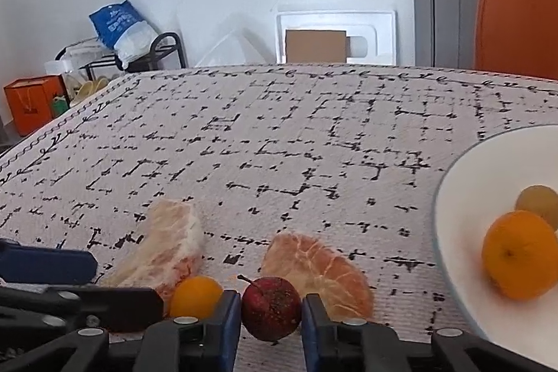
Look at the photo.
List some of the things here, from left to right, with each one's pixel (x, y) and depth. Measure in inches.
1. orange bag: [29, 100]; 86.6 in
2. blue plastic bag: [120, 27]; 68.5 in
3. peeled citrus segment: [170, 252]; 8.4 in
4. orange fruit: [197, 296]; 7.2 in
5. cardboard box: [302, 46]; 64.5 in
6. peeled citrus segment: [310, 265]; 7.6 in

